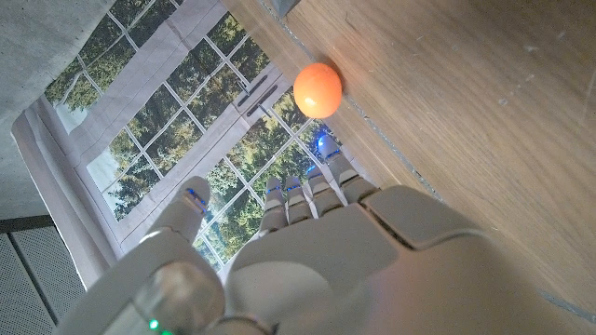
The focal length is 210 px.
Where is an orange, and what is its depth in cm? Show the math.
Pixel: (317, 89)
Edge pixels: (293, 90), (342, 90)
Size in the image = 342 - 293 = 49 px
Real size ≈ 7.1 cm
Distance = focal length * real size / size in the image = 210 * 7.1 / 49 = 30.4 cm
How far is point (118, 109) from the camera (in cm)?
72.2
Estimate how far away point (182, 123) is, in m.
0.677
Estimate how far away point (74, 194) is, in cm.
70.7
